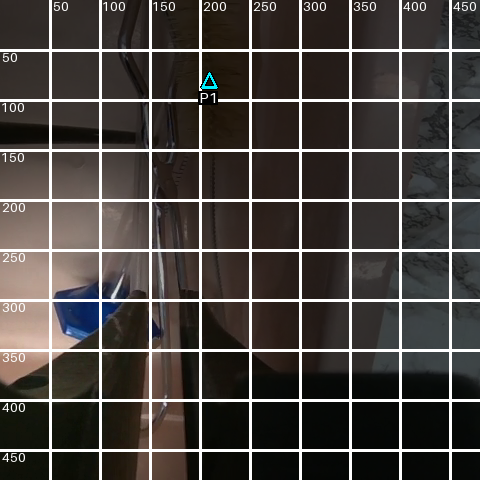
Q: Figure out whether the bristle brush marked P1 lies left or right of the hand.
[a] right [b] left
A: a
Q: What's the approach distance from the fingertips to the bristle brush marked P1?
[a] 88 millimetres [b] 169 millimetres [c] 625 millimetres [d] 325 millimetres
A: a
